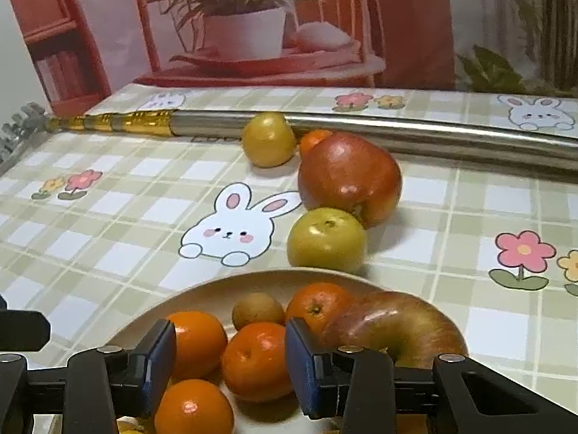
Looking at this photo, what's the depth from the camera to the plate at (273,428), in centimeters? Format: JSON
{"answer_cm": 20.3}
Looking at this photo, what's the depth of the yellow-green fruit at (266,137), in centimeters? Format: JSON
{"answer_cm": 38.2}
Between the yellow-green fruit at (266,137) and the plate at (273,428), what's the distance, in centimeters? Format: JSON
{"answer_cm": 24.5}
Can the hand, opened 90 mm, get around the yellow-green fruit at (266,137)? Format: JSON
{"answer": true}
